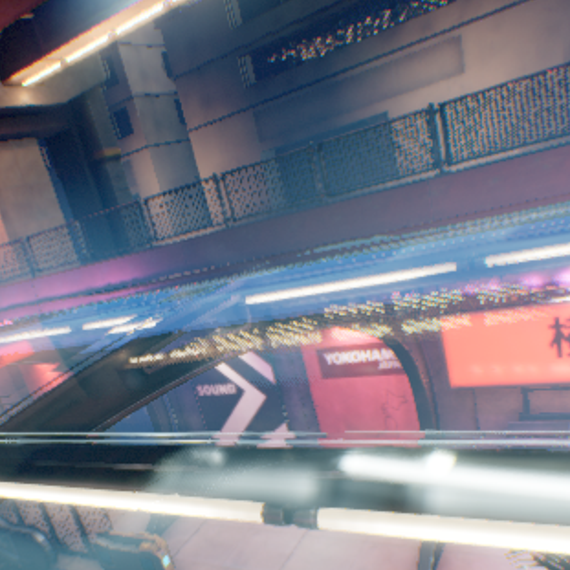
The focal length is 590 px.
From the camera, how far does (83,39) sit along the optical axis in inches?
812

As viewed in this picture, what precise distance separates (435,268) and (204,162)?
34123 millimetres

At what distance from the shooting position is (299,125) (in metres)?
35.4

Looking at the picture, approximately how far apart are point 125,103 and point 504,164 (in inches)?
1260

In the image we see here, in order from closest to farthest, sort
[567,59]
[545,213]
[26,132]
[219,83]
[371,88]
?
[545,213] → [26,132] → [567,59] → [371,88] → [219,83]

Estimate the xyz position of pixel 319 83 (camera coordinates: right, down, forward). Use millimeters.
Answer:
(1487, -10187, 34111)

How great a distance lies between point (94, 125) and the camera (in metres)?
27.1

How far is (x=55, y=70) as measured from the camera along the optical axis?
907 inches

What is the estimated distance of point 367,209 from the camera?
42.6 ft

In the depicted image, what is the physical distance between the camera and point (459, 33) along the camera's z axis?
102ft

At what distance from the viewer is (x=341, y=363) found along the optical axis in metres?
13.9

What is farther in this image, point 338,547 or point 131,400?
point 338,547

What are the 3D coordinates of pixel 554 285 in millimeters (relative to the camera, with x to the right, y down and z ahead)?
(4869, 145, 11893)

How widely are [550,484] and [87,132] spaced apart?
28114mm

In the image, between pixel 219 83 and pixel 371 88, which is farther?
pixel 219 83

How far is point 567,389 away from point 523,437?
4.07 ft

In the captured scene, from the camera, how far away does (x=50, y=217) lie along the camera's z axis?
2642cm

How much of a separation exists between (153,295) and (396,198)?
529cm

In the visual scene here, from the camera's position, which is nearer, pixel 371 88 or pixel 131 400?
pixel 131 400

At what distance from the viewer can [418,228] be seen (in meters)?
12.6

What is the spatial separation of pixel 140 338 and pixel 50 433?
1.18 m

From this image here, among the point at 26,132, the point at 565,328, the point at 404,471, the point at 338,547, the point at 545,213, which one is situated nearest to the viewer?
the point at 404,471

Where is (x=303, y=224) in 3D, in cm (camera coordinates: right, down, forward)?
(31, -122, 1363)
